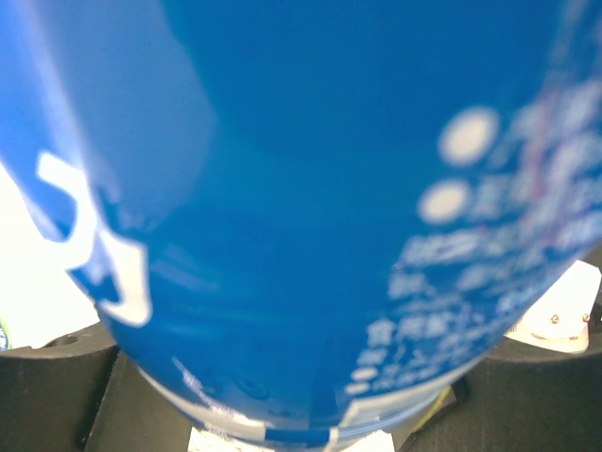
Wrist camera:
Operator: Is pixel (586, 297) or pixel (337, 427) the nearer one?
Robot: pixel (337, 427)
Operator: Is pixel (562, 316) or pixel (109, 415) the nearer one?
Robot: pixel (109, 415)
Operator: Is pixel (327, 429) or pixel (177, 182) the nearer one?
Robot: pixel (177, 182)
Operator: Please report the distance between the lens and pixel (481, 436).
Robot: around 2.5 in
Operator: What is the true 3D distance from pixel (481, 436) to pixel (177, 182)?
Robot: around 2.6 in
